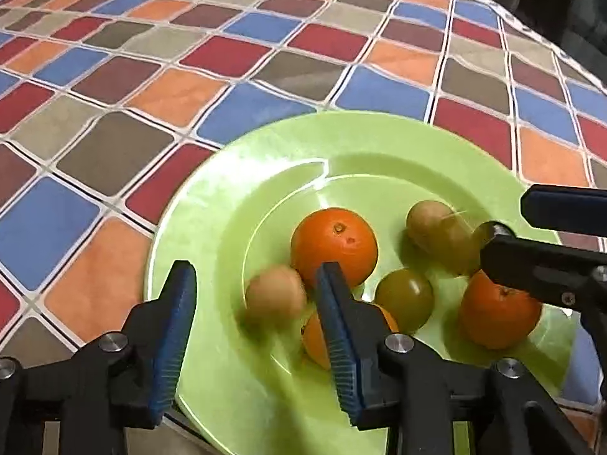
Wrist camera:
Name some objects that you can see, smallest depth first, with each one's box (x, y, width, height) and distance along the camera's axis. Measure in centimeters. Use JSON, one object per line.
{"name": "orange fruit", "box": [459, 270, 83, 80], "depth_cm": 13.0}
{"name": "orange fruit", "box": [301, 305, 98, 65], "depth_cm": 13.7}
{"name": "green round fruit", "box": [374, 268, 61, 66], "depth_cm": 14.7}
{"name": "brown egg", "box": [244, 265, 63, 59], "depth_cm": 15.0}
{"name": "orange fruit", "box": [290, 208, 88, 81], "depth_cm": 15.7}

